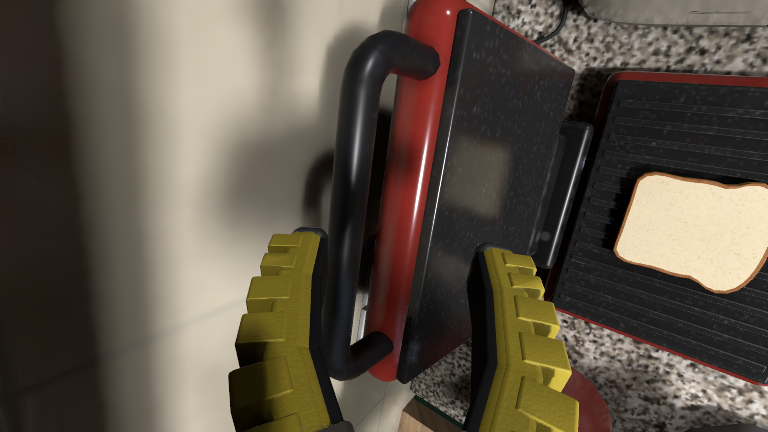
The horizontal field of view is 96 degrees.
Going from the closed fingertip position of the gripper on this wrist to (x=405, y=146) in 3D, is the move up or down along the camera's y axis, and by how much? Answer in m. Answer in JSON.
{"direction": "up", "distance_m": 0.070}

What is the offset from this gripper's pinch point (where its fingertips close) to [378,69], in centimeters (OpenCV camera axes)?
(-0.8, -9.7, 5.6)

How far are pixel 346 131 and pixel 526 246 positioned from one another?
0.953 feet

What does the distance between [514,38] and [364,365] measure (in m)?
0.256

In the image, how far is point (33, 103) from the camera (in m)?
0.143

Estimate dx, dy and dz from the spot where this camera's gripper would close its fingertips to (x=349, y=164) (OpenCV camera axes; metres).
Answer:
(-0.024, -0.051, 0.065)

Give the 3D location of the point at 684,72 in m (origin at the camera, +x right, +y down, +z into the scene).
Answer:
(0.329, -0.157, 0.380)

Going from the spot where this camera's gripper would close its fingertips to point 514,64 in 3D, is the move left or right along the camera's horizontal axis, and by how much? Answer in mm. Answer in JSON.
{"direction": "right", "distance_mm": 91}

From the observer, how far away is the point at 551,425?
0.232ft

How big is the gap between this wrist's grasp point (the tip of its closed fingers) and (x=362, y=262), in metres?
0.278

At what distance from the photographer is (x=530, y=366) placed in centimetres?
8.3

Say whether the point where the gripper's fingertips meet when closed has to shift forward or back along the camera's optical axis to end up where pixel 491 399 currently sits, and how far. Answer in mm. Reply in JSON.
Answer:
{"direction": "back", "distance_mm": 44}

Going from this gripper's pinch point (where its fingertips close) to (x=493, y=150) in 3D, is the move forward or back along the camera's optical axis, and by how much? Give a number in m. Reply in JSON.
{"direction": "forward", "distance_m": 0.152}

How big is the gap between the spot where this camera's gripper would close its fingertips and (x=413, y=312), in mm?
154

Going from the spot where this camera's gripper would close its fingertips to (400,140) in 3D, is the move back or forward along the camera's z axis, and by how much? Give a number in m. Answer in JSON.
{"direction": "forward", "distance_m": 0.117}

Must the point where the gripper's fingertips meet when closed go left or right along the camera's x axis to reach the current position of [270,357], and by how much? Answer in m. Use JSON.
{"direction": "left", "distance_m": 0.031}

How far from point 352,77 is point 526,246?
301mm

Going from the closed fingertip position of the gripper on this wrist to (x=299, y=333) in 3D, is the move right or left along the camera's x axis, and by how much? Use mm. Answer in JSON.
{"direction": "left", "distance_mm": 26}

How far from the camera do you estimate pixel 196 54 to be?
18.8 centimetres

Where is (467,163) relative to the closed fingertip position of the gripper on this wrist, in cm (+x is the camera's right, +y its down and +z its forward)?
(5.5, -6.1, 13.0)
